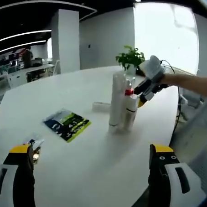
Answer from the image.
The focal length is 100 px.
The distance from the camera to the tall white tube at column 115, row 102 is 9.7 inches.
The white table at column 80, row 157 is at a depth of 8.6 inches.
When the red collar at column 129, row 91 and the green-and-black sachet at column 67, row 125 are compared by distance to the camera, the closer is the red collar.
The small gold packet at column 35, row 148 and pixel column 127, row 26 differ in depth, and the closer of them is the small gold packet at column 35, row 148.
The range from the camera to the small slim tube at column 101, row 105 is 16.5 inches.
The tall white tube at column 115, row 102 and the white table at column 80, row 157 are 6.7 inches apart.
The camera is separated from the potted plant at column 130, row 58 by 39.2 inches.
Relative to the camera, pixel column 115, row 31 sits at a depth of 90.9 inches.
